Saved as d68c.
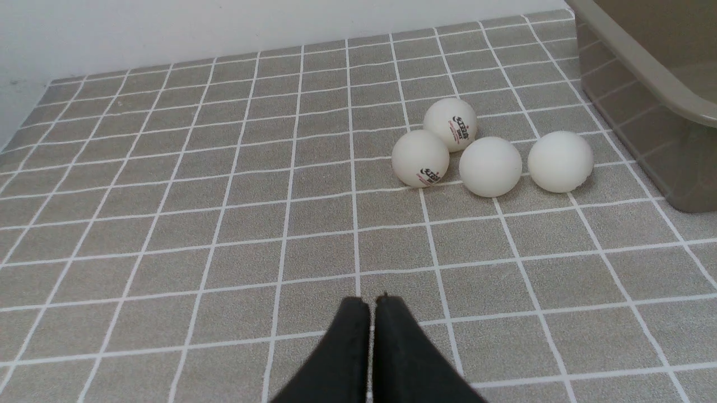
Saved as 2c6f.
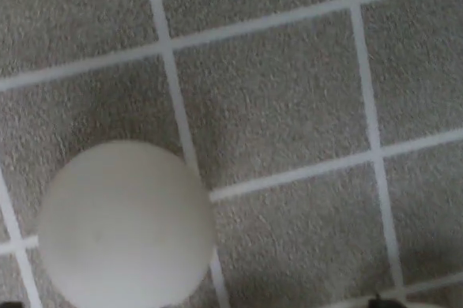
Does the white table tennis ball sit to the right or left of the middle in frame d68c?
Right

